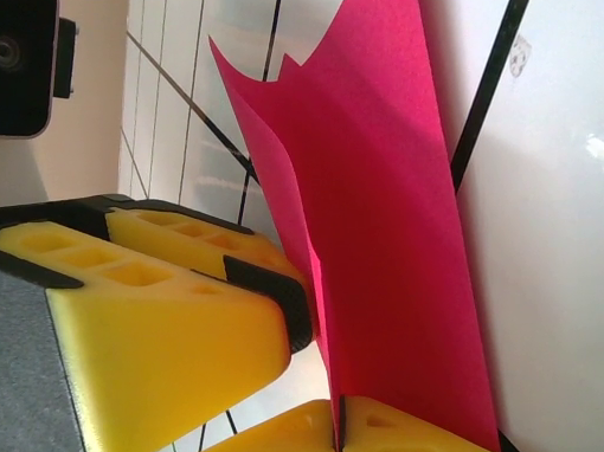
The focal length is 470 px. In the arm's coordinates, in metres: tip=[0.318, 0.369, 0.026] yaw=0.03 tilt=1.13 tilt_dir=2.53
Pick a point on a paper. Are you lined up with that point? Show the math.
Paper: pixel (345, 135)
Going straight down, the gripper lands at: (393, 415)
Gap right in the image ≈ -0.005 m
Gap up in the image ≈ 0.062 m
Image right, in the arm's axes = (cos(yaw), sin(yaw)) = (cos(0.03), sin(0.03)) = (1.000, 0.030)
Image up, in the arm's axes = (-sin(yaw), cos(yaw)) = (-0.030, 1.000)
Move = gap right · image right + gap up · image up = -0.005 · (1.000, 0.030) + 0.062 · (-0.030, 1.000) = (-0.007, 0.062) m
Target = tip + move = (0.318, 0.369) + (-0.007, 0.062) = (0.311, 0.431) m
Distance to move = √((-0.007)² + 0.062²) = 0.062 m
Lined up (within 0.02 m)? 0.062 ≥ 0.02, so no
